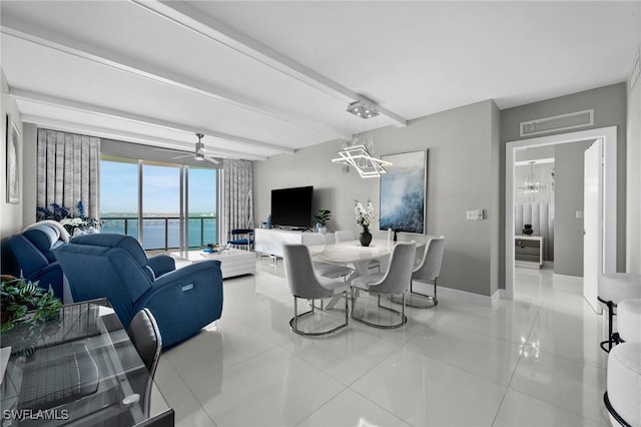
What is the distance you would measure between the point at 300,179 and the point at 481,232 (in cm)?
393

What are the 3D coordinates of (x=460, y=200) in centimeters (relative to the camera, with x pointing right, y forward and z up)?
(193, 375, 17)

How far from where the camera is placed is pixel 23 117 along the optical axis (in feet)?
13.6

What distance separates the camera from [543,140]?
11.5 ft

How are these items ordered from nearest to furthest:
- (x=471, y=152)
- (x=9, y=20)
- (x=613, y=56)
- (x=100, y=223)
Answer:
(x=9, y=20) < (x=613, y=56) < (x=471, y=152) < (x=100, y=223)

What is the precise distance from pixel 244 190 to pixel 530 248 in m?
6.92

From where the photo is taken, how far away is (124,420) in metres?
0.69

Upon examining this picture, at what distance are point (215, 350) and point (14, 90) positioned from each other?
3751 mm

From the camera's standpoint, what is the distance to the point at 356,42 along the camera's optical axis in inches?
91.0

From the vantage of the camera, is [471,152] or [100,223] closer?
[471,152]

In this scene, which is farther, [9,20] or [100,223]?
[100,223]

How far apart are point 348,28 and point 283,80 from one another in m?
1.09

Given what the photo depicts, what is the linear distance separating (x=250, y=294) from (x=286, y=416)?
95.2 inches

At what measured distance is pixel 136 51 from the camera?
2430mm

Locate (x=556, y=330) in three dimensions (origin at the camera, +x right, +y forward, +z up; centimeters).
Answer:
(240, 276, -119)

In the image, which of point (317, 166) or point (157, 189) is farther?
point (157, 189)

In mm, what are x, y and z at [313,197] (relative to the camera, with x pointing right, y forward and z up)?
(-144, 6008, 344)

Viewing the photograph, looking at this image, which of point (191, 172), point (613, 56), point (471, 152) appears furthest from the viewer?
point (191, 172)

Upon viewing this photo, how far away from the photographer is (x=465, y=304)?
3.55 metres

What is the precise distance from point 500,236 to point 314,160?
3.76 meters

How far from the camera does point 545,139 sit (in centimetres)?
348

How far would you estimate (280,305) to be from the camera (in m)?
3.43

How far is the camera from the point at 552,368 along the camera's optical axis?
2070 mm
